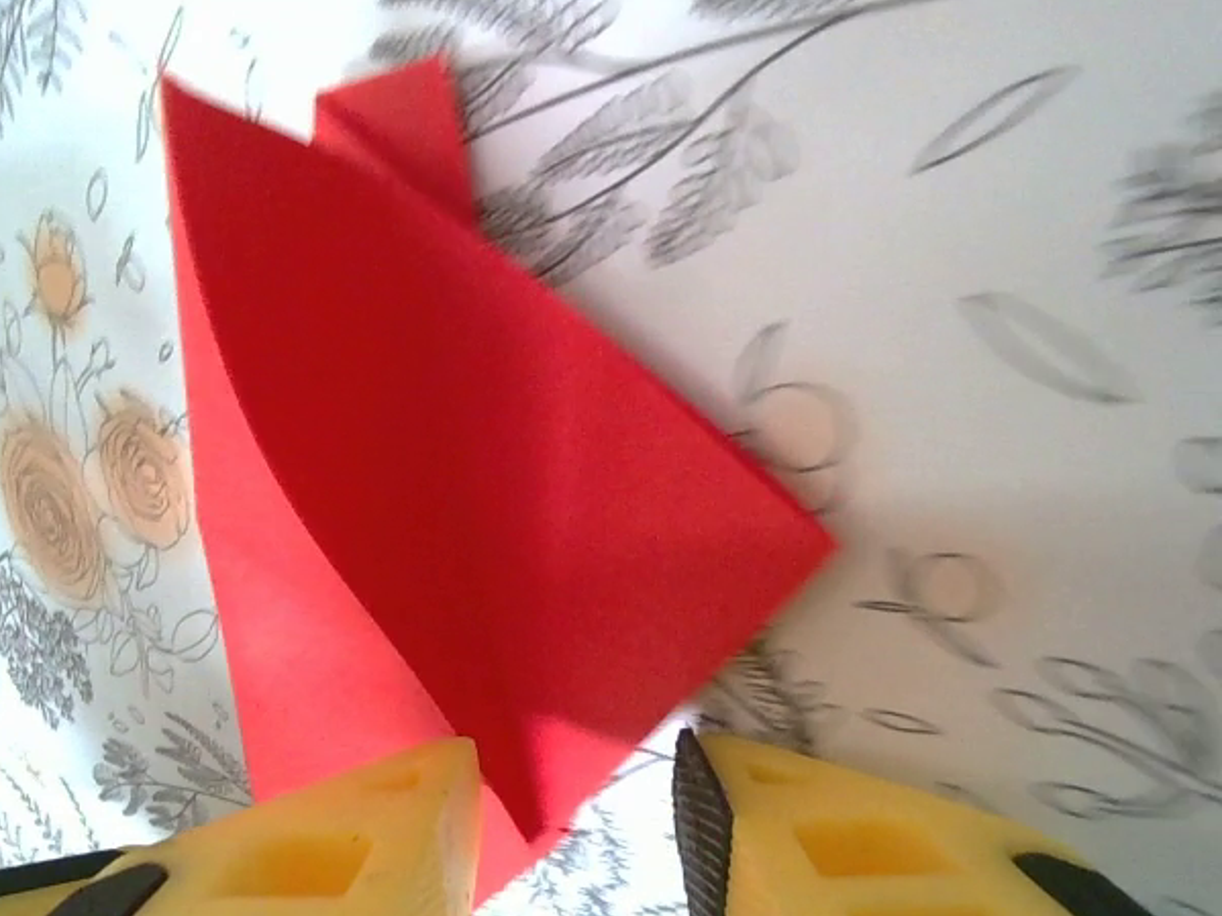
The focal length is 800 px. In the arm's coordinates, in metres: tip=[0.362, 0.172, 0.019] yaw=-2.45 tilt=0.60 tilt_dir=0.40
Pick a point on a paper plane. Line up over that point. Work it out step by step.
Paper plane: pixel (468, 427)
Where the gripper would land: (604, 750)
Gap right in the image ≈ -0.014 m
Gap up in the image ≈ 0.040 m
Image right, in the arm's axes = (cos(yaw), sin(yaw)) = (cos(-2.45), sin(-2.45)) = (-0.770, -0.638)
Image up, in the arm's axes = (-sin(yaw), cos(yaw)) = (0.638, -0.770)
Move = gap right * image right + gap up * image up = -0.014 * (-0.770, -0.638) + 0.040 * (0.638, -0.770) = (0.036, -0.022) m
New position = tip + move = (0.362, 0.172) + (0.036, -0.022) = (0.398, 0.150) m
Distance to move = sqrt(0.036^2 + (-0.022)^2) = 0.042 m
Lined up to begin with (within 0.02 m)? 0.042 >= 0.02, so no
